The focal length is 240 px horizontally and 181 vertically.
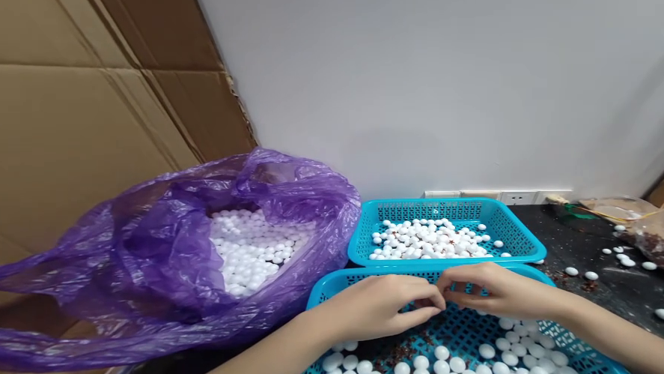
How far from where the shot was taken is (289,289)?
284mm

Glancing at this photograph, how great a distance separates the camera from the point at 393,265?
1.052 ft

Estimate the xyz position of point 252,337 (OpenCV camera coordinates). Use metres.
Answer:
(-0.080, 0.208, 0.268)

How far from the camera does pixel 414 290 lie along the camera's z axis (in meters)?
0.21

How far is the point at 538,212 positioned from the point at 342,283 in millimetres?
488

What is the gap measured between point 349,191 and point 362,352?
25.5 cm

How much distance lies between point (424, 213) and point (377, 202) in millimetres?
102

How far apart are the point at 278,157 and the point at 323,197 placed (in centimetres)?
11.9

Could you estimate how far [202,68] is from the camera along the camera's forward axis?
1.423 feet

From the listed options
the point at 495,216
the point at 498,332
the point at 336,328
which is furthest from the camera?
the point at 495,216

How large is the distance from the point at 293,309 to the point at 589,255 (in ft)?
1.55

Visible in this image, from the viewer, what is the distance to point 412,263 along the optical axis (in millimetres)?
310

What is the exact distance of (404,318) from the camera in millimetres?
206

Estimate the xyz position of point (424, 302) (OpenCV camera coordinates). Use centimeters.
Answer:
(10.1, 17.3, 24.2)

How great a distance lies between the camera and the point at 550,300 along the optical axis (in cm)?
16.7

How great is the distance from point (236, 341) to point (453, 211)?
1.345 ft

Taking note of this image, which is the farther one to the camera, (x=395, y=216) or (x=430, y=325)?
(x=395, y=216)

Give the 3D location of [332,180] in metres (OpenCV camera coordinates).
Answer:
(0.003, -0.013, 0.387)

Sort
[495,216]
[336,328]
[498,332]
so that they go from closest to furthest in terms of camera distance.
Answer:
[336,328] < [498,332] < [495,216]

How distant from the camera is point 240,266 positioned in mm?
406

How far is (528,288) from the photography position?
0.18 meters

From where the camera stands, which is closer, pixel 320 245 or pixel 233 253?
pixel 320 245

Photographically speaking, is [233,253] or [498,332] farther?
[233,253]
